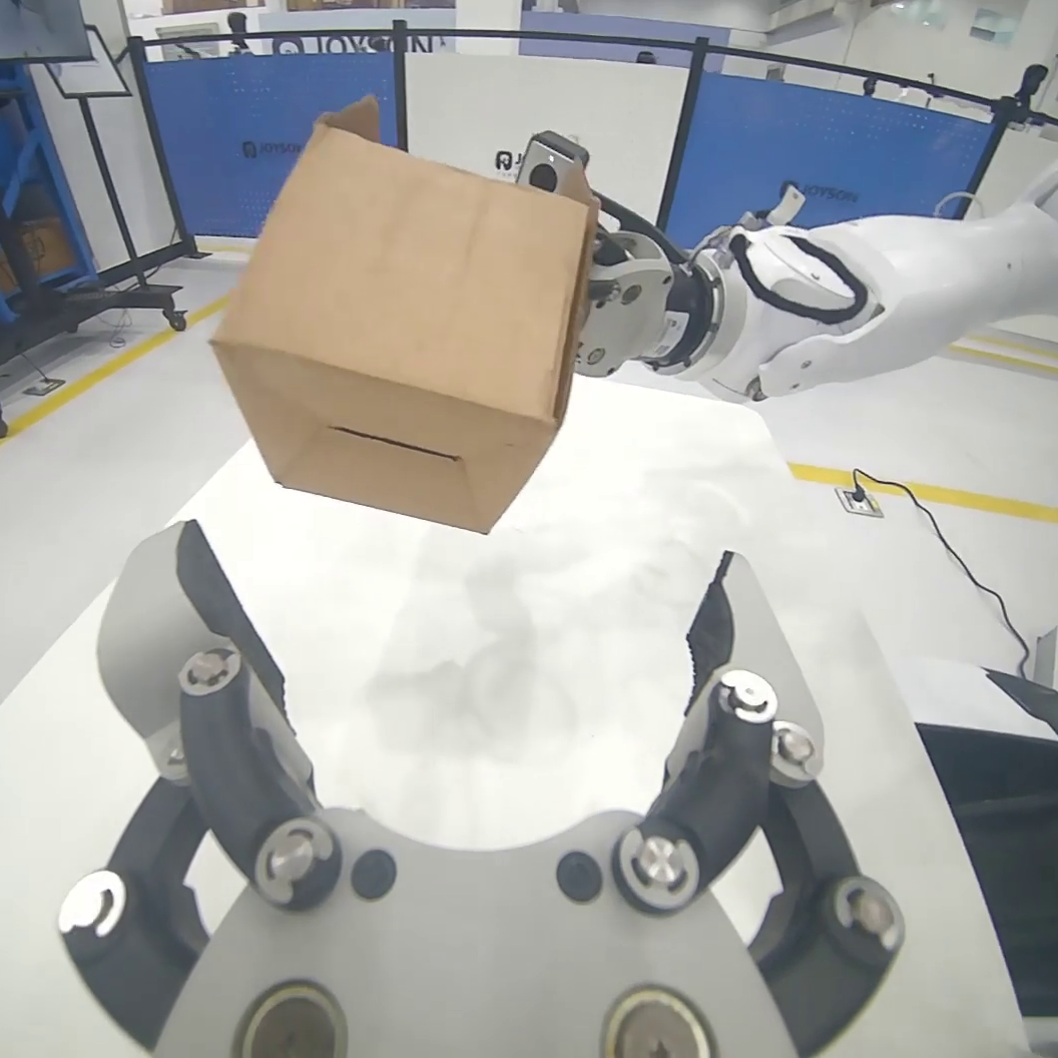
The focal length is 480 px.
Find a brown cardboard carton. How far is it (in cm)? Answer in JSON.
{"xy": [396, 340], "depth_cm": 11.0}
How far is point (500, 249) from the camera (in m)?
0.12
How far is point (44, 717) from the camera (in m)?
0.28
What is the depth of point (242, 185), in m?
2.83
